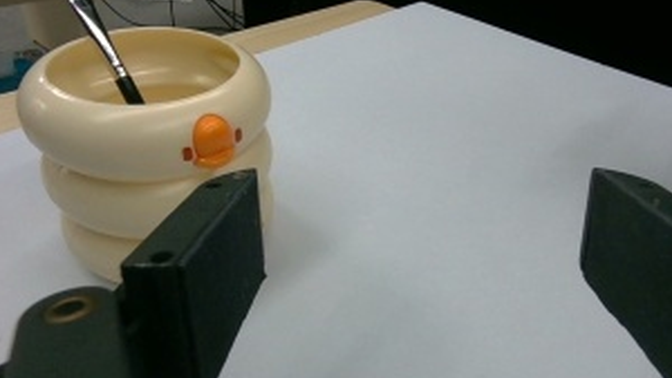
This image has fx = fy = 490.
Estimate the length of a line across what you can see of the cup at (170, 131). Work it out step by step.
Real span ≈ 10.3 cm
Endpoints: (42, 180), (268, 95)
Span in the image = √((268 − 42)² + (180 − 95)²) = 241 px
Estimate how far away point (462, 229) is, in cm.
29.7
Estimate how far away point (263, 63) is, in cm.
45.0
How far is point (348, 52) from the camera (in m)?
0.493
